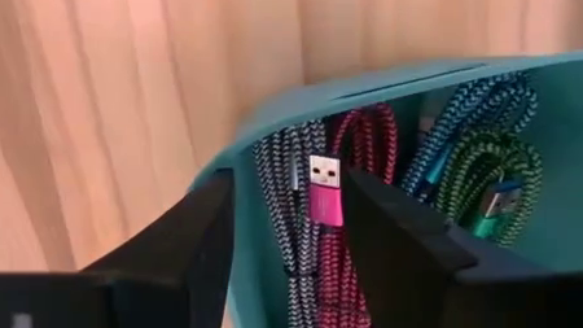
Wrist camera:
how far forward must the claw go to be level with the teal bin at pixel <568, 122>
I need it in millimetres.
54 millimetres
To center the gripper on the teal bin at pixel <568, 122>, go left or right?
Right
